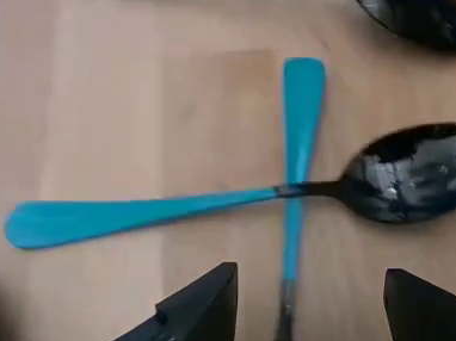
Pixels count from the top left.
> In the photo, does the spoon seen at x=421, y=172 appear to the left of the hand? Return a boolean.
false
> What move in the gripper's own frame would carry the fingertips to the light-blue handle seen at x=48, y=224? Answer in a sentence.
I can touch the light-blue handle seen at x=48, y=224 with my fingertips by moving 9.6 cm left, 0.6 cm up and 3.2 cm forward.
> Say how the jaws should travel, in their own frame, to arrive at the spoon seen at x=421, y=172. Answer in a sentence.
Using the gripper's own axes, the move from the fingertips to the spoon seen at x=421, y=172 is 3.3 cm right, 2.7 cm up and 2.4 cm forward.
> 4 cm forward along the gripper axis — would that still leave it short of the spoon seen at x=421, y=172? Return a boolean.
false
